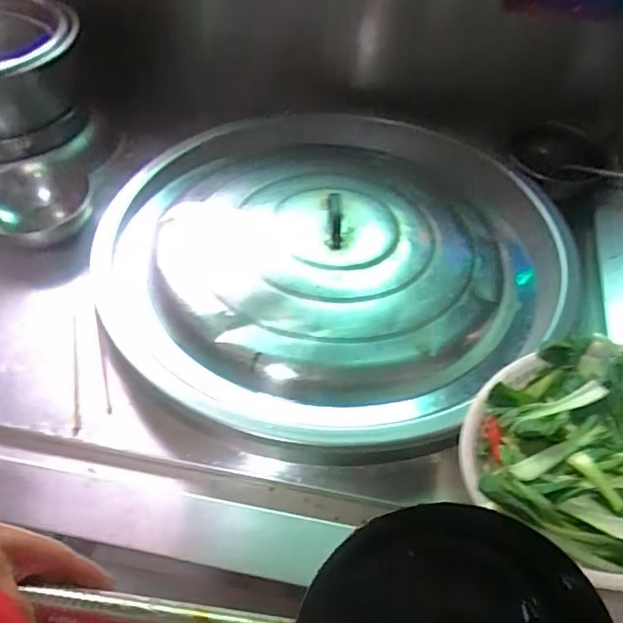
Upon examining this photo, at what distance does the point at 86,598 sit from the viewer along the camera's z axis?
1.021ft

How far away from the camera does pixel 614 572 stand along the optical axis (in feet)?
1.637

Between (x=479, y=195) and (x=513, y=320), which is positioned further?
(x=479, y=195)

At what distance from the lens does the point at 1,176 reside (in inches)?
40.73

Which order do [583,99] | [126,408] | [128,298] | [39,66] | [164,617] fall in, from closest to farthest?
[164,617]
[126,408]
[128,298]
[39,66]
[583,99]

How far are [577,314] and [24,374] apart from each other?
34.93 inches

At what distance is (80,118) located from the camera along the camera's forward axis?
42.07 inches

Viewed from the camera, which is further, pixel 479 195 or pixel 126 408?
pixel 479 195

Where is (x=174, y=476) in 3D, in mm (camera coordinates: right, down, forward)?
(-190, 233, 712)

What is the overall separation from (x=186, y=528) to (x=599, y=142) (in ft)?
3.669

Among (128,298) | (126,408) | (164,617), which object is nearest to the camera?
(164,617)

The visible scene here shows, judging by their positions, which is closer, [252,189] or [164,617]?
[164,617]

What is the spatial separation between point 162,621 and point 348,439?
0.389 metres

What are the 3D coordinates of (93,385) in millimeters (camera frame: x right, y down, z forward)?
(-318, 116, 776)

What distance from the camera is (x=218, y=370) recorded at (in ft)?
2.455

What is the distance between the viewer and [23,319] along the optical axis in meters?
0.860

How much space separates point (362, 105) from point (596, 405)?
882 mm

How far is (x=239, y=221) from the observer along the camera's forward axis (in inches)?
38.82

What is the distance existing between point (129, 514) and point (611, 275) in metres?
0.872

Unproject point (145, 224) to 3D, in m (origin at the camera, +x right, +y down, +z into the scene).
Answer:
(-0.290, -0.138, 0.986)

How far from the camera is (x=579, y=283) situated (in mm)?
966

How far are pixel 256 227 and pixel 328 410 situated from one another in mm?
397

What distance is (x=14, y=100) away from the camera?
1060 millimetres
